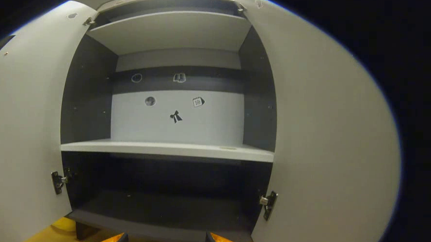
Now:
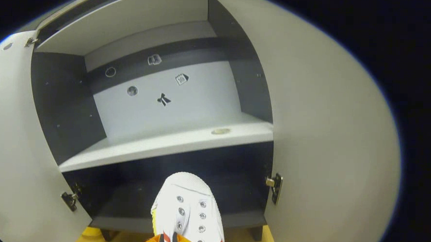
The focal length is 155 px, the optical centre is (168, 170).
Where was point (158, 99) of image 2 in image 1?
[171, 115]
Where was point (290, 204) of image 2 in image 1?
[282, 217]
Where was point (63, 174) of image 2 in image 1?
[62, 154]
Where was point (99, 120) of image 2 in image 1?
[109, 119]
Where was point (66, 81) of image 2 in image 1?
[96, 72]
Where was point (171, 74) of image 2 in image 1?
[190, 95]
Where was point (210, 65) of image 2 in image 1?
[227, 94]
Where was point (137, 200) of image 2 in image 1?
[122, 205]
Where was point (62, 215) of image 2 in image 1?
[45, 194]
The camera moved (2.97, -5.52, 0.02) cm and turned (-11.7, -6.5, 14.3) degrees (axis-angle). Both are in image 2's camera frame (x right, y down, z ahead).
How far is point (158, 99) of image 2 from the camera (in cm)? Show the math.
Same point in image 1: (171, 115)
Lens distortion: too large to triangulate
Estimated depth ≈ 43.8 cm
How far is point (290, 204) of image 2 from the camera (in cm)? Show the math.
Same point in image 1: (282, 217)
Lens distortion: too large to triangulate
Estimated depth ≈ 16.0 cm
